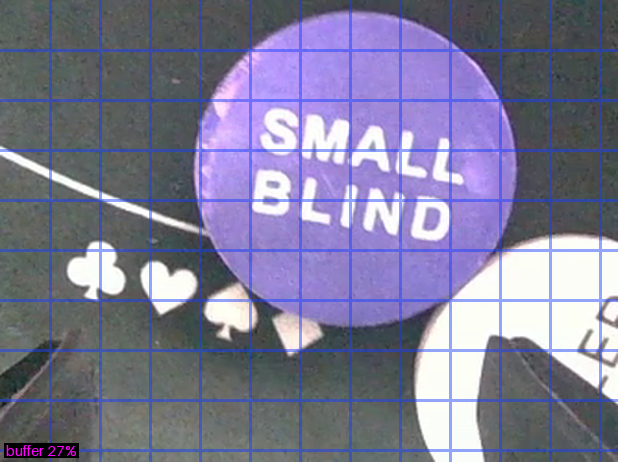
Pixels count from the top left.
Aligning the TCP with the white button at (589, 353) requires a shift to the right.
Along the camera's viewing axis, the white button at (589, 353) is 4.4 in out.
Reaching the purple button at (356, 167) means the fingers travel 0.4 in right, 0.8 in up and 0.8 in forward.
